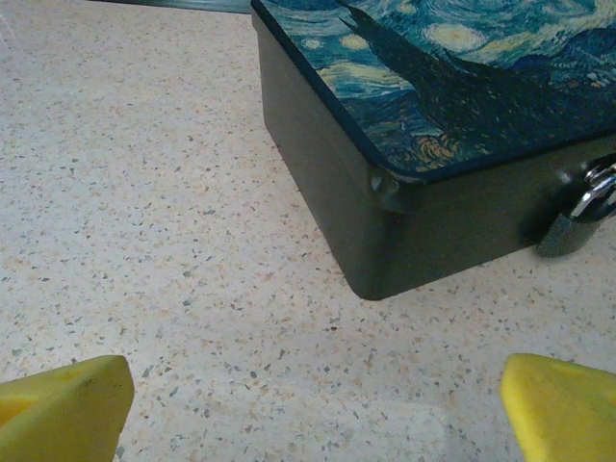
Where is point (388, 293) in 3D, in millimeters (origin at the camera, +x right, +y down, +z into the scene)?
(40, 29, 190)

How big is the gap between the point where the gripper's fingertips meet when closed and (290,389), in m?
0.08

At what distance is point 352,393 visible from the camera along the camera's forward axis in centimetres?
16.5

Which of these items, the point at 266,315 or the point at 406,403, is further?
the point at 266,315

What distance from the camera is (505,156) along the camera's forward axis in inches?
5.40

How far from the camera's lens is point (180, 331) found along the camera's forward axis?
0.18 m

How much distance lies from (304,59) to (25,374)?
19.1 centimetres

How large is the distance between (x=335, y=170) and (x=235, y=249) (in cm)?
7.6

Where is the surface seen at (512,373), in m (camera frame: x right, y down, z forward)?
(0.048, 0.033, 0.089)

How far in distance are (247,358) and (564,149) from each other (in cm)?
15.8

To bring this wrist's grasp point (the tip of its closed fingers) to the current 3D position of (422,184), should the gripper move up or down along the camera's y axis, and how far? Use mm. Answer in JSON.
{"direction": "up", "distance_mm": 52}

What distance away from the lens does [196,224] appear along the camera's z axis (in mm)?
222

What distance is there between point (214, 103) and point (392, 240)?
0.688 feet

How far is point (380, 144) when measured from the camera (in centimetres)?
13.9

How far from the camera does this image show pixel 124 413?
9.2 cm

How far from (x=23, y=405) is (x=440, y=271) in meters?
0.17

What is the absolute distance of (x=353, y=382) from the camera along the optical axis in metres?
0.17

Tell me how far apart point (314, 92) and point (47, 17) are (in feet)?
1.28

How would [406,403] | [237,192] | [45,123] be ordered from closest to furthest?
[406,403], [237,192], [45,123]

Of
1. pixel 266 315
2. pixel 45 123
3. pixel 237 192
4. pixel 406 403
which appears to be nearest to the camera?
pixel 406 403

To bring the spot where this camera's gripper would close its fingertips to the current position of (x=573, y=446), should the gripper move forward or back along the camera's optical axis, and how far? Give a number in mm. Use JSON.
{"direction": "back", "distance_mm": 24}

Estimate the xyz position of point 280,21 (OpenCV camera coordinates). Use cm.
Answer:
(-1.5, -11.4, 20.0)

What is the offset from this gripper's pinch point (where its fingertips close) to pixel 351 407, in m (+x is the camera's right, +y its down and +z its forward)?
(0.017, 0.040, 0.068)

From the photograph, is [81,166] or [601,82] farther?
[81,166]

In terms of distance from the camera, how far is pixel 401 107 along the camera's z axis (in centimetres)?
15.3

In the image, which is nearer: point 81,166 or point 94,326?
point 94,326

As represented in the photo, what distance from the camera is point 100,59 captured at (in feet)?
1.11
